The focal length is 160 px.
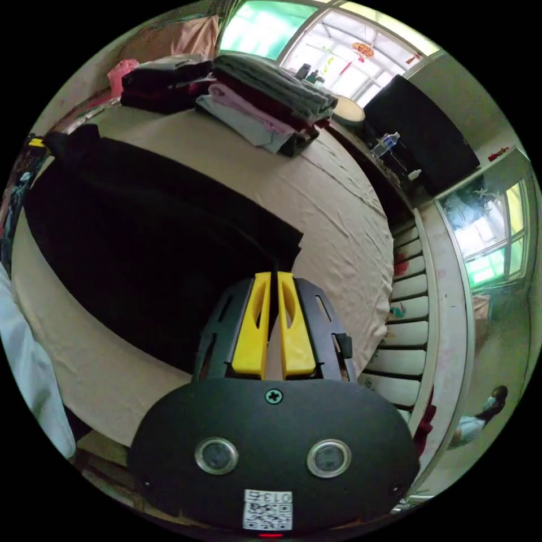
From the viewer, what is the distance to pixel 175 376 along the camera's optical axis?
0.200 m

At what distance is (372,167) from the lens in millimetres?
843

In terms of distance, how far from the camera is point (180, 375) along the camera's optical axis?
20.4 centimetres

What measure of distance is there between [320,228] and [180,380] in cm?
46.7

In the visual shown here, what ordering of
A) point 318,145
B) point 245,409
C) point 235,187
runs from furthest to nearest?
point 318,145 → point 235,187 → point 245,409

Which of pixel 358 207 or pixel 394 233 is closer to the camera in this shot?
pixel 358 207

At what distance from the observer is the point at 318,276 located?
365 millimetres

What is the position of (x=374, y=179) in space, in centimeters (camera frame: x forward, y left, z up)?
(91.2, -76.6, 72.6)

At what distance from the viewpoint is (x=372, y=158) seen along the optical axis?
0.852 meters

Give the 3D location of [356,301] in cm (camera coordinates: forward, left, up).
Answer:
(40.0, -23.3, -7.0)

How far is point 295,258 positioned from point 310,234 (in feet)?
0.291

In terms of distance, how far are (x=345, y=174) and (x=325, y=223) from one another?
1.335ft

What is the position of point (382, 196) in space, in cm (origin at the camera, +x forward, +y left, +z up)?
(98.9, -87.8, 64.2)

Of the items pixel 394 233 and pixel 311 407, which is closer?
pixel 311 407

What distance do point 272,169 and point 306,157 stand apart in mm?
220

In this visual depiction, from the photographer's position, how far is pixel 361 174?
70.7 centimetres

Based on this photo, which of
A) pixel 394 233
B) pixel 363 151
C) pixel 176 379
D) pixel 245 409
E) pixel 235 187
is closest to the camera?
pixel 245 409

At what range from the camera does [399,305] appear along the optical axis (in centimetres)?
81.7

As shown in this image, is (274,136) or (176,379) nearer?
(176,379)

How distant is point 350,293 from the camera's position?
1.308 ft

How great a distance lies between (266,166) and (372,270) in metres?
0.468

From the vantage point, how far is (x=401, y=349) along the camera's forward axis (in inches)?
25.49

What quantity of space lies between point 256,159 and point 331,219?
0.949ft
